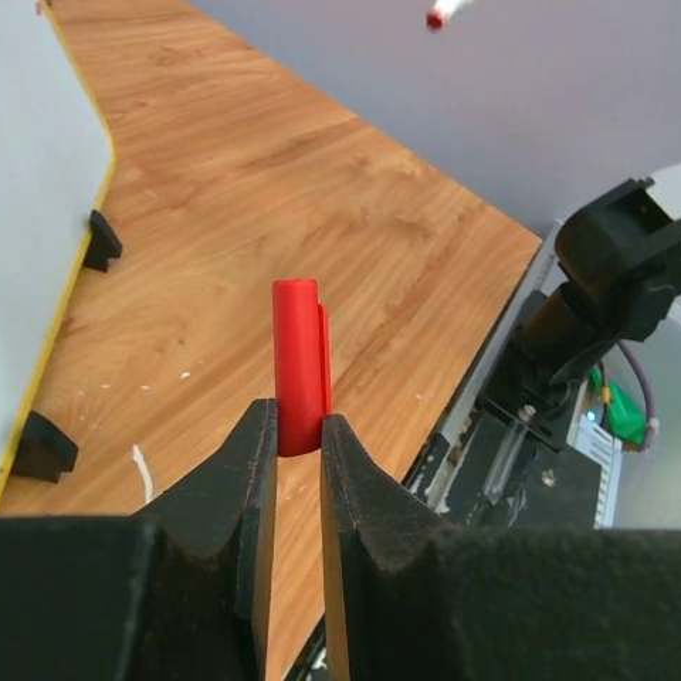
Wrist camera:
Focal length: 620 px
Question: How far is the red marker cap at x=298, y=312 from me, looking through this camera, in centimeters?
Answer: 14.2

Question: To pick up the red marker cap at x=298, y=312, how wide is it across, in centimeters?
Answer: 1.2

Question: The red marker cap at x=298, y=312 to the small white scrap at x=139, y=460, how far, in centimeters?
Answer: 19.6

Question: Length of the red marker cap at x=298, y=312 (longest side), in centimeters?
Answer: 4.0

